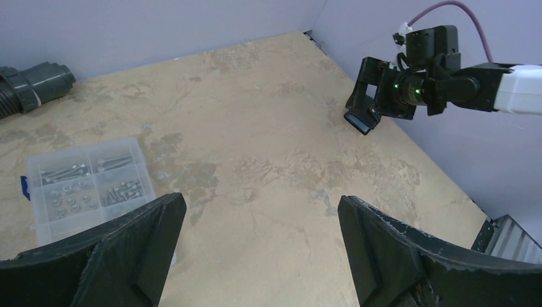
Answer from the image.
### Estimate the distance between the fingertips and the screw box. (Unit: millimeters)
approx. 328 mm

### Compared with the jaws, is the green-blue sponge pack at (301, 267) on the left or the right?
I can't answer that: there isn't a green-blue sponge pack in the photo.

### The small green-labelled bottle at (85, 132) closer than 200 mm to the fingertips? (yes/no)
There isn't a small green-labelled bottle in this view.

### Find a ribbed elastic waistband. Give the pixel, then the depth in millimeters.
The camera can't see the ribbed elastic waistband from here.

